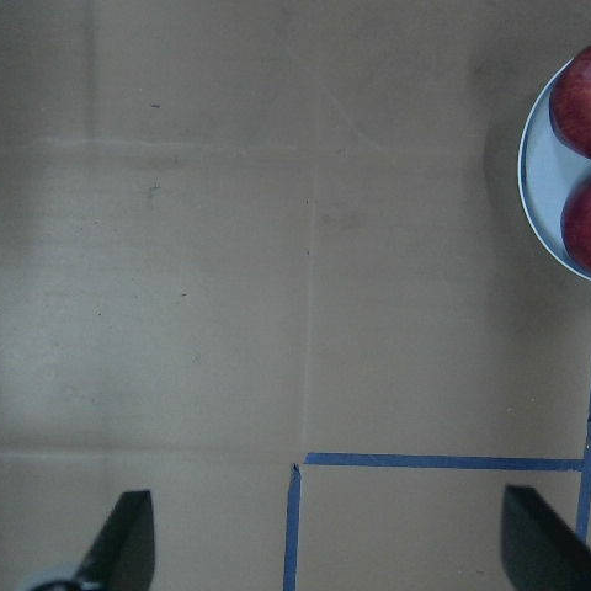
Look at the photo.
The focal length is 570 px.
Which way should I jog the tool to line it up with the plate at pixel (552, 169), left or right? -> right
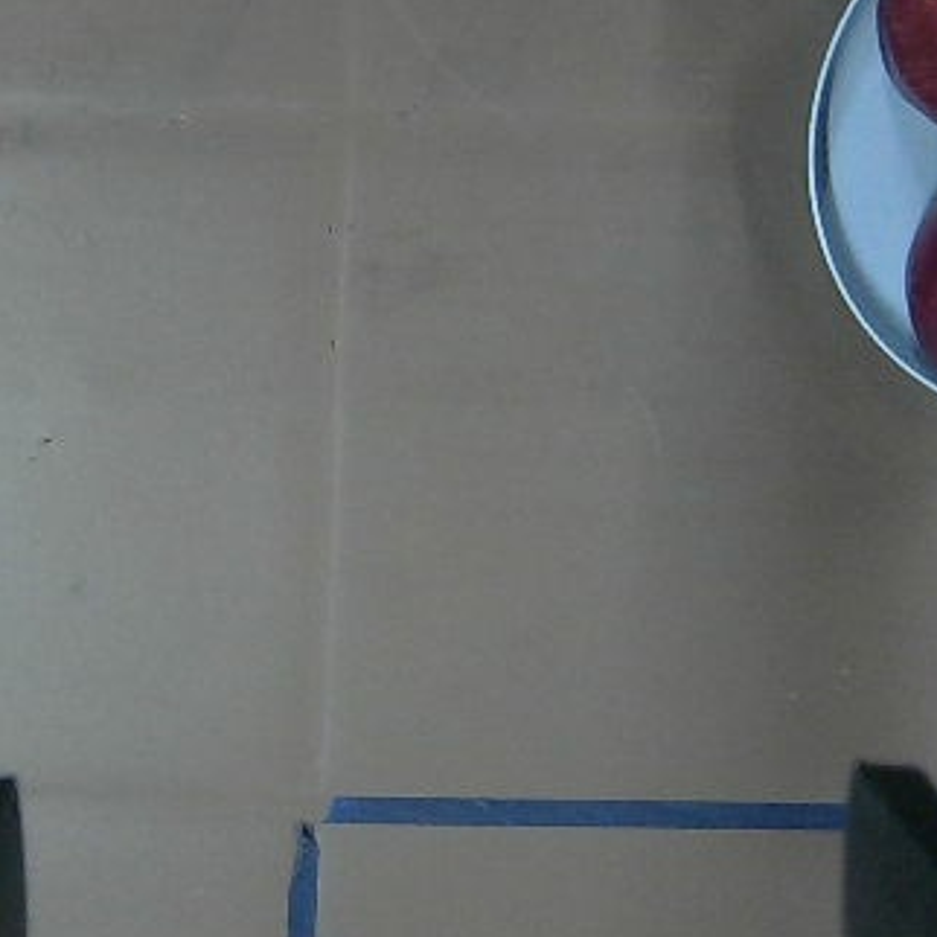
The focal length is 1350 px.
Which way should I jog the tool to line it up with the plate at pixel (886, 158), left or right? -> right
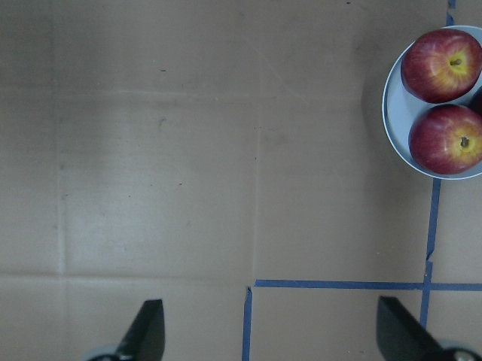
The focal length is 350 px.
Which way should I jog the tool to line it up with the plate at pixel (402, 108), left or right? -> right
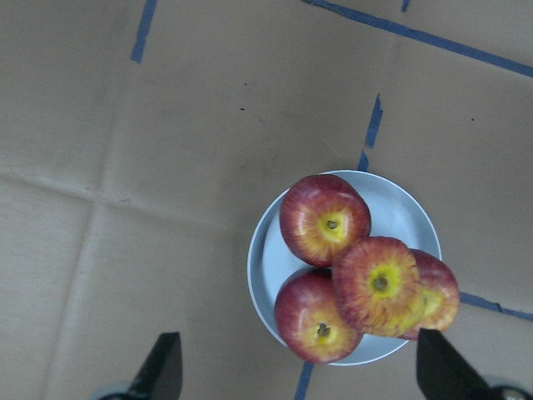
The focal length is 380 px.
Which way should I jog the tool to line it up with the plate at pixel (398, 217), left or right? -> right
